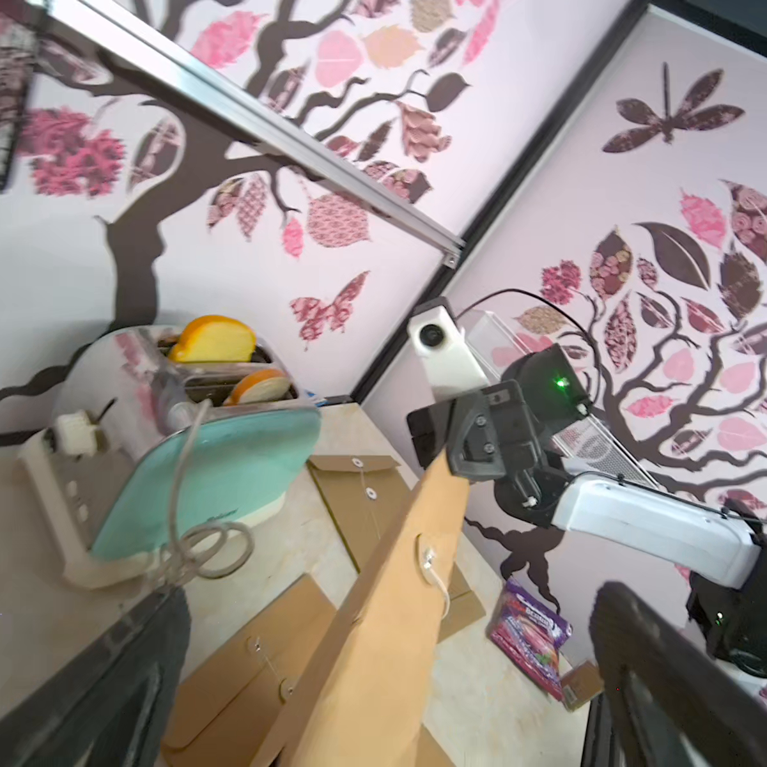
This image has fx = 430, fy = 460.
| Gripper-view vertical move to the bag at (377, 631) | Down |
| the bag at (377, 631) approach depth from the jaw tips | 44 millimetres |
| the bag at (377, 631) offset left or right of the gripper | Left: 3 millimetres |
